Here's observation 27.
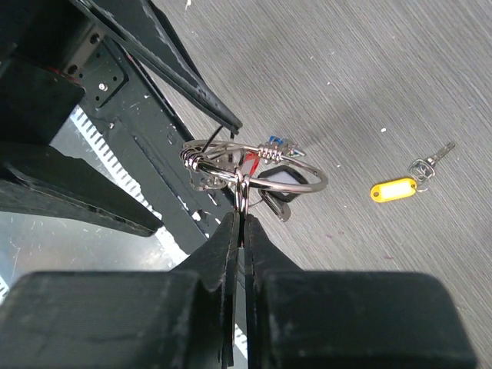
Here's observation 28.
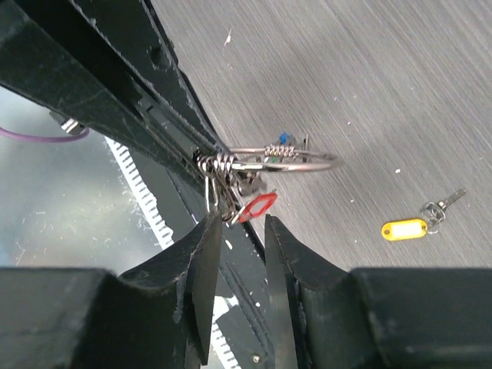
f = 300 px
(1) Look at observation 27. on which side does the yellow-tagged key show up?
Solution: right
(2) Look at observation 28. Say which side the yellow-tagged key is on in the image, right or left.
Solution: right
